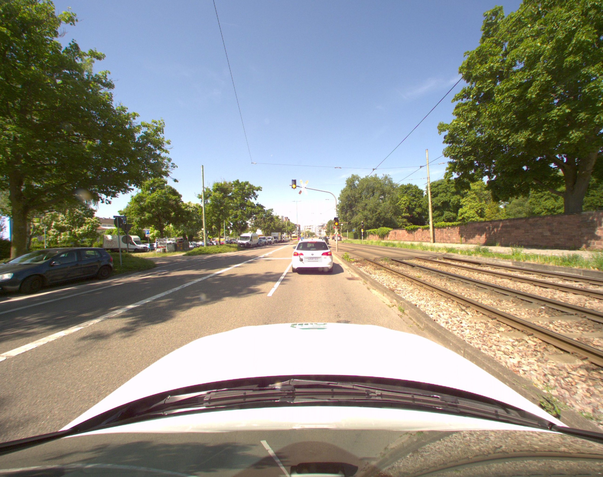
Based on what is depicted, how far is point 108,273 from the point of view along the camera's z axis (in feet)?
35.0

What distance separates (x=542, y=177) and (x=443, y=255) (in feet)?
27.9

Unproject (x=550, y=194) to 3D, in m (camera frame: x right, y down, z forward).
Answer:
(15.32, -2.64, 14.15)

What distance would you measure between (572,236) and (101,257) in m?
24.4

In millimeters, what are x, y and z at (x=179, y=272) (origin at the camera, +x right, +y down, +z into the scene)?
(-6294, 1720, 11289)

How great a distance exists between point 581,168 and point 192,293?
63.6 ft

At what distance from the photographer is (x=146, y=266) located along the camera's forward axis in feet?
44.7

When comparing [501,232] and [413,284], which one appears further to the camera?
[501,232]

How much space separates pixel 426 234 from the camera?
28.6 meters

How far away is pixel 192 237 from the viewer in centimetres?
6967

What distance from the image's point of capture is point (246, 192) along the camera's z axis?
39757 mm

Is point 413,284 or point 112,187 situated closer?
point 413,284

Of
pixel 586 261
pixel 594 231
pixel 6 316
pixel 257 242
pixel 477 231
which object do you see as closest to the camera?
pixel 6 316

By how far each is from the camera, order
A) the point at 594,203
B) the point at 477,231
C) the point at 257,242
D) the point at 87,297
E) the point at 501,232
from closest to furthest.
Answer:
the point at 87,297 < the point at 501,232 < the point at 477,231 < the point at 257,242 < the point at 594,203

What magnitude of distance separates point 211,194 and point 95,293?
25.1m

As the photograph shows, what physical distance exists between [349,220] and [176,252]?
45.6 meters

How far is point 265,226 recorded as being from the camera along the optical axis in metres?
61.8

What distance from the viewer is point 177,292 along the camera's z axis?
647 centimetres

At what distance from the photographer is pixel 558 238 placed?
1324cm

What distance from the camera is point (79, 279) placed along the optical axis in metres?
9.43

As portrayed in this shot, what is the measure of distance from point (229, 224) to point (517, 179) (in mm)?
34080

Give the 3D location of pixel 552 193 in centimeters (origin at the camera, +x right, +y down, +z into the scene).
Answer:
(1537, -270, 1403)

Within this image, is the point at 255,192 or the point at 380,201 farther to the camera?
the point at 380,201
